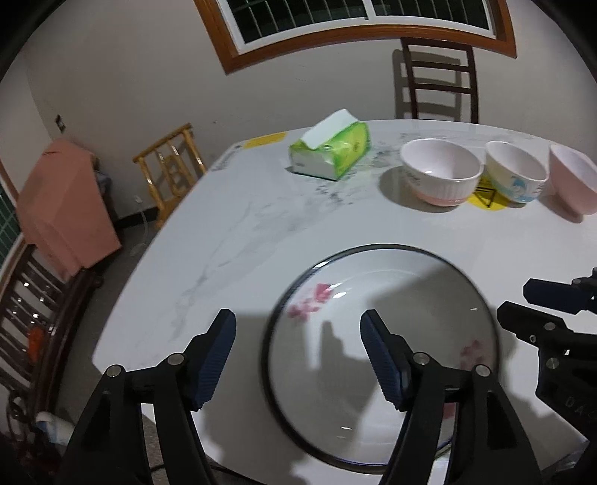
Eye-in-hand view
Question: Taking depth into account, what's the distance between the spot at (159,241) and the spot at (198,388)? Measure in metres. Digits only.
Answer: 0.441

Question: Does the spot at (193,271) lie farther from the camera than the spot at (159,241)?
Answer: no

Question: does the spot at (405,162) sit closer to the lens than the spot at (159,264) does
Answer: yes

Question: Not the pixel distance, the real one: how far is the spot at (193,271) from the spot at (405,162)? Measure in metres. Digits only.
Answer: 0.329

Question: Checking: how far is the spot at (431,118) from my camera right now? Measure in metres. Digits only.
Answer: 0.856

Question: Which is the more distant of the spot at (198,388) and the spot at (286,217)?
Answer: spot at (286,217)

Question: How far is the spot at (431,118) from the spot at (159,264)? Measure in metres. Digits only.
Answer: 1.257

